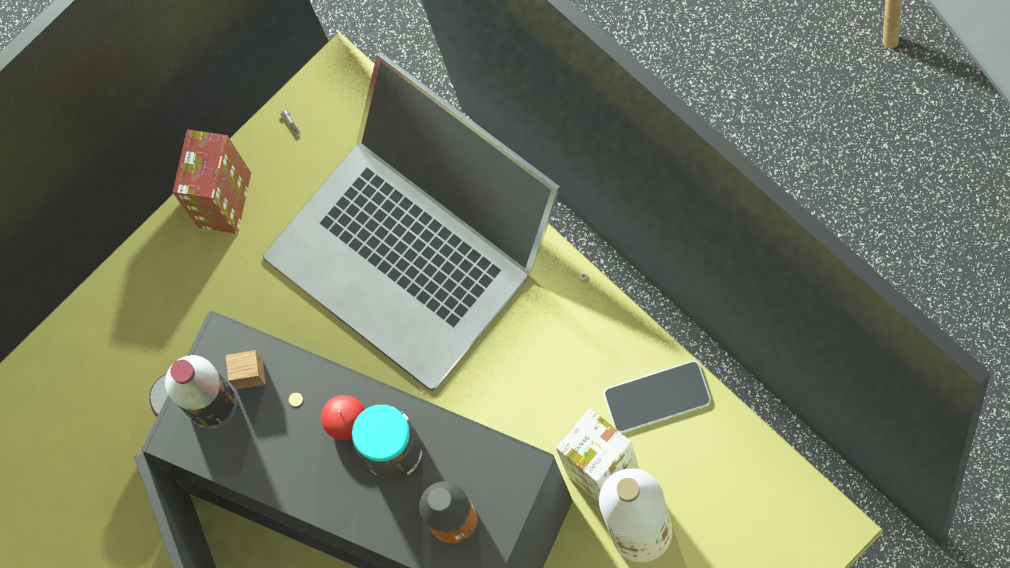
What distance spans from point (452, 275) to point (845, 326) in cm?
60.0

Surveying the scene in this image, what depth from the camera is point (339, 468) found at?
12.064 feet

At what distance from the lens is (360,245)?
406.2 centimetres

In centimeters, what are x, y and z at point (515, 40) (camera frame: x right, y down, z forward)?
(1.6, -36.1, 404.1)

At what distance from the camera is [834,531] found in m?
3.883

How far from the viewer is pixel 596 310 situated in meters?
4.009

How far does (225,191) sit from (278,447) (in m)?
0.475

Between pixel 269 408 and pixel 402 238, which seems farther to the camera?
pixel 402 238

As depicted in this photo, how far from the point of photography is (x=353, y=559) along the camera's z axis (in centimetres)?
394.0

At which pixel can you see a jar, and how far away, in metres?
(387,442), 3.558 metres

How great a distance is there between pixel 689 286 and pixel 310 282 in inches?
29.07

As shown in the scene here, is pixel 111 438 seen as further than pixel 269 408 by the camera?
Yes

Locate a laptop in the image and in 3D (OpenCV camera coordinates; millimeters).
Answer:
[418,229], at (-129, -82, 4059)

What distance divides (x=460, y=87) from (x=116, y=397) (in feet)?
3.164

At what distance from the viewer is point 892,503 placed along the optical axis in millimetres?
4595

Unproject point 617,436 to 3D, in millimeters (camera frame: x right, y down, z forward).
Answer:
(155, 210, 3756)

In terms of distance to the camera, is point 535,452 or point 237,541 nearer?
point 535,452

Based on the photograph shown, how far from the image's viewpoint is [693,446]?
3.938 meters

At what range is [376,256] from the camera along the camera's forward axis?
4.055 m
